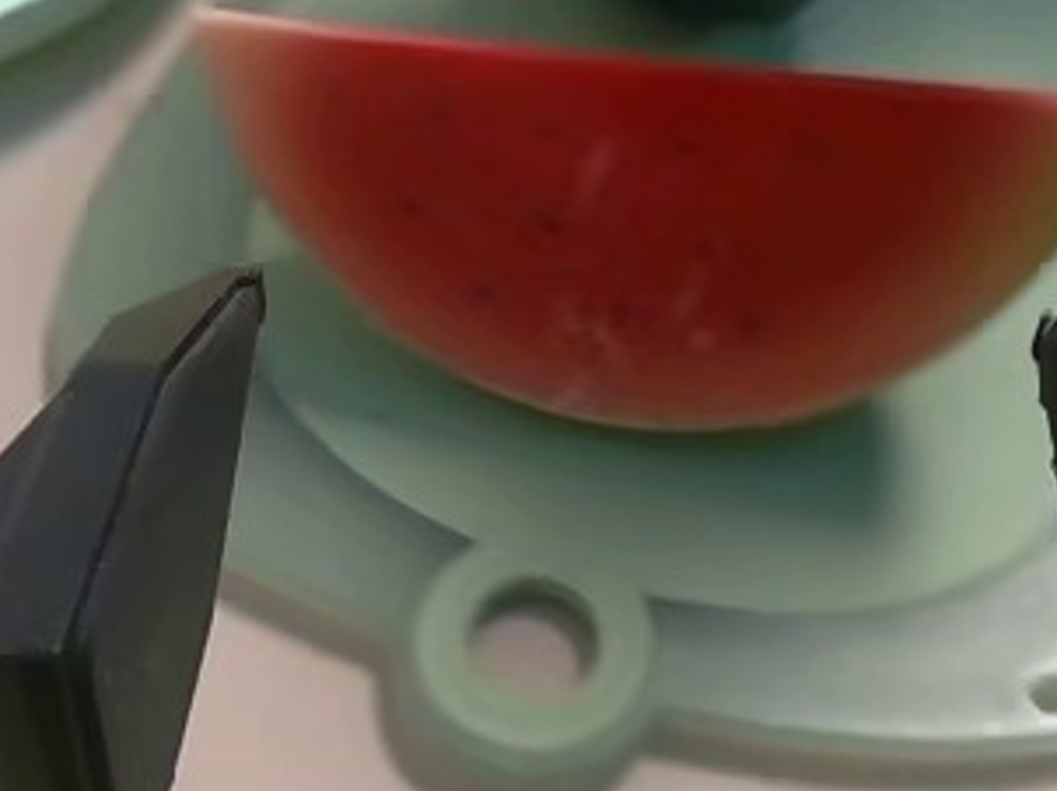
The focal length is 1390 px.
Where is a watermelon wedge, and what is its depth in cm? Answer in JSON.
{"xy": [624, 243], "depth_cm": 19.9}
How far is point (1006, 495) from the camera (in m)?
0.222
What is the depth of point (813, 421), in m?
0.228
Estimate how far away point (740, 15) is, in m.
0.285
